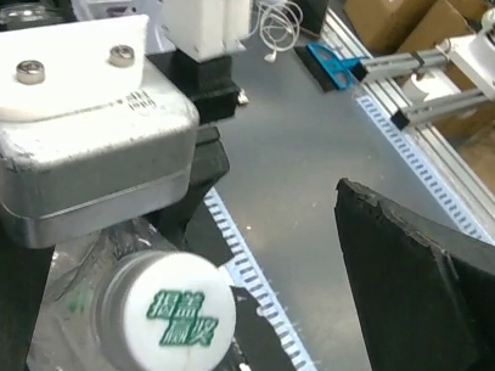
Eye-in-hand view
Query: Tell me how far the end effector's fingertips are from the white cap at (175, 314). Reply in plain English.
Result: The straight-line distance between the gripper tips and the white cap at (175, 314) is 4.6 centimeters.
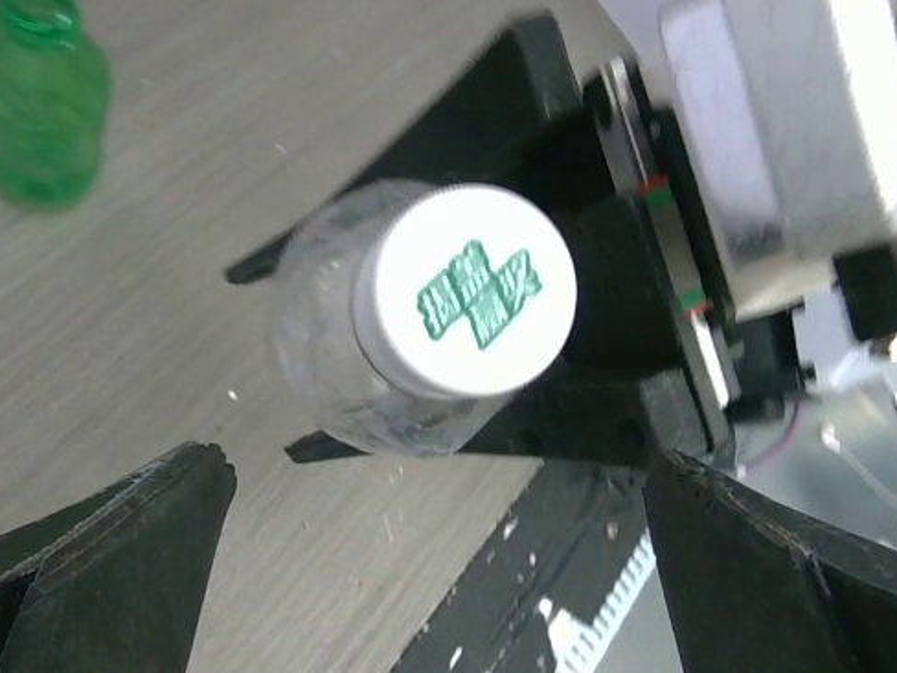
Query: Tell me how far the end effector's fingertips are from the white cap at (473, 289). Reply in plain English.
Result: The straight-line distance between the gripper tips and the white cap at (473, 289) is 5.1 centimeters.
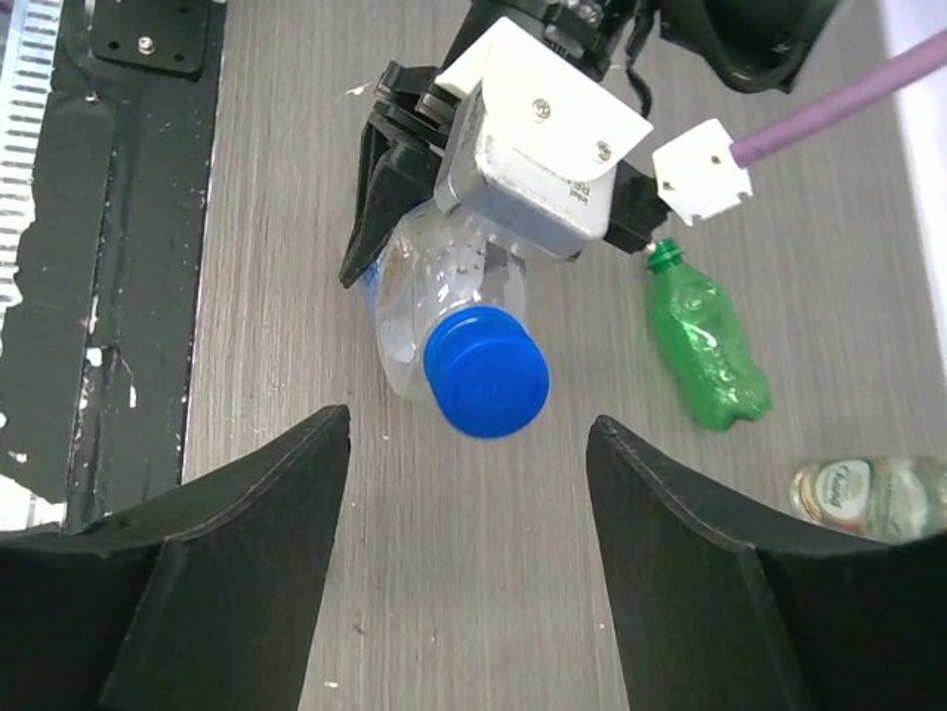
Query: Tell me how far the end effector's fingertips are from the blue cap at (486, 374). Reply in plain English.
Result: The straight-line distance between the gripper tips and the blue cap at (486, 374) is 1.5 centimeters.
